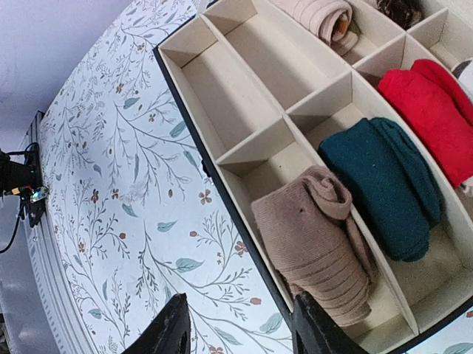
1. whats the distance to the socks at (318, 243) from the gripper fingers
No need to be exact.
That's about 6 centimeters.
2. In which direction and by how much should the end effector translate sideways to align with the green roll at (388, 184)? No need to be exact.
My estimate is 8 centimeters to the right.
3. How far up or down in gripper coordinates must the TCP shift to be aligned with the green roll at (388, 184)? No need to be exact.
Shift 3 centimeters up.
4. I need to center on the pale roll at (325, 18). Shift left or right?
Right, as far as I can tell.
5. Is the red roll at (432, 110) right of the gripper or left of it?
Should be right.
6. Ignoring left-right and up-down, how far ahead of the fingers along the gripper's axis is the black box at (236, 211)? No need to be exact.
7 centimeters in the pointing direction.
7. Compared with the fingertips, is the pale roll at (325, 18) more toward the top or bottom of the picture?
The pale roll at (325, 18) is closer to the top edge than the fingertips.
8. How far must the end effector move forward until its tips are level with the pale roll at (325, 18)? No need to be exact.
About 13 centimeters along the axis.
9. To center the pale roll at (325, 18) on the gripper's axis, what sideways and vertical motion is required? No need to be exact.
It's 7 centimeters to the right and 13 centimeters up.
